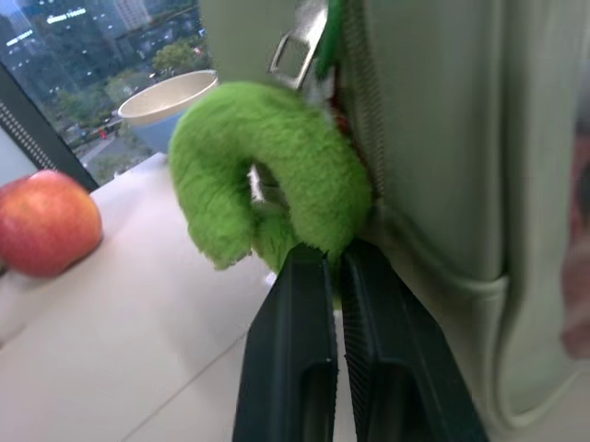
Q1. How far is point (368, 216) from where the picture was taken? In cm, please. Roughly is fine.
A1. ~9 centimetres.

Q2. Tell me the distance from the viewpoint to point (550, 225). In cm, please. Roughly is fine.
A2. ~7 centimetres.

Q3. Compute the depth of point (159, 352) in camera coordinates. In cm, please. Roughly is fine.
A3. ~23 centimetres.

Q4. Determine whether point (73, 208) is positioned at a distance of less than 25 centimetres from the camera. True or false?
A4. False.

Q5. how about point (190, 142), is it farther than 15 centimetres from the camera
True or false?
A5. False.

